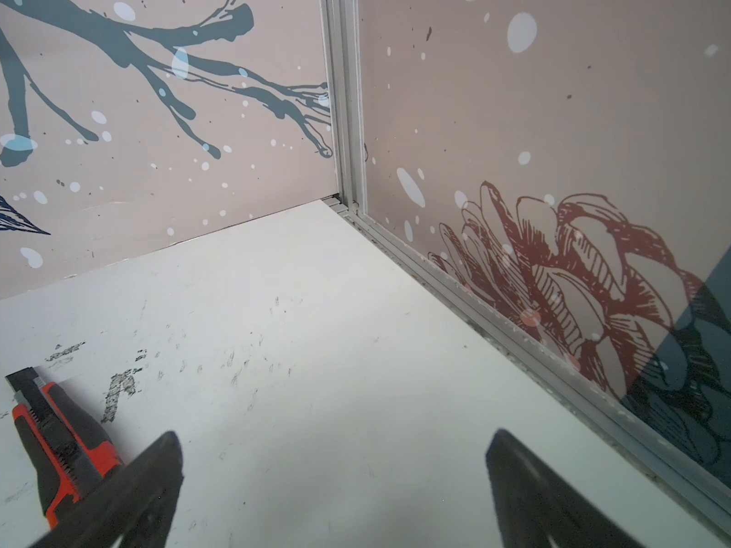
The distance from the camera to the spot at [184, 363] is 0.255 m.
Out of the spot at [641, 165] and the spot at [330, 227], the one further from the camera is the spot at [330, 227].
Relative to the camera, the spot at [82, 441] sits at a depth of 0.190 m.
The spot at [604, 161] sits 0.219 m from the camera.
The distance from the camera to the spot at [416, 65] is 0.329 m.
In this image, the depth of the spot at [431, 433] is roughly 0.209 m.
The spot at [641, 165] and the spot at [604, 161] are 0.020 m apart.
